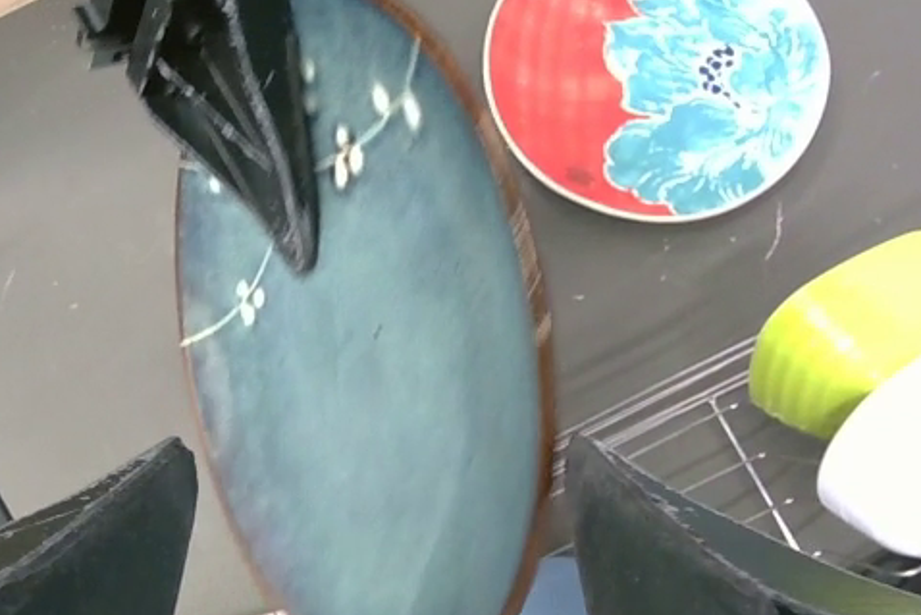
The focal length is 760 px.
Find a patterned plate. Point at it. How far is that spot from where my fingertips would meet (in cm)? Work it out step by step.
Where the fingertips would meet: pixel (379, 456), depth: about 14.9 cm
Patterned plate: pixel (657, 68), depth: about 49.7 cm
Ahead = object depth - fingertip depth = 49.7 - 14.9 = 34.8 cm
Right of the fingertips: about 17.5 cm
Down from the fingertips: about -20.8 cm
Distance = sqrt(ahead^2 + right^2 + down^2) = sqrt(34.8^2 + 17.5^2 + (-20.8)^2) = 44.2 cm
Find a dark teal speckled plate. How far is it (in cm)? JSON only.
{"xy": [370, 386], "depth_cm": 23.3}
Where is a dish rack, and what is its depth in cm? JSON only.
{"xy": [692, 428], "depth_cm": 45.7}
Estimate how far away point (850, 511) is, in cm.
34.0
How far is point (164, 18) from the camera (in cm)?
21.4
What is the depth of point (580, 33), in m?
0.505
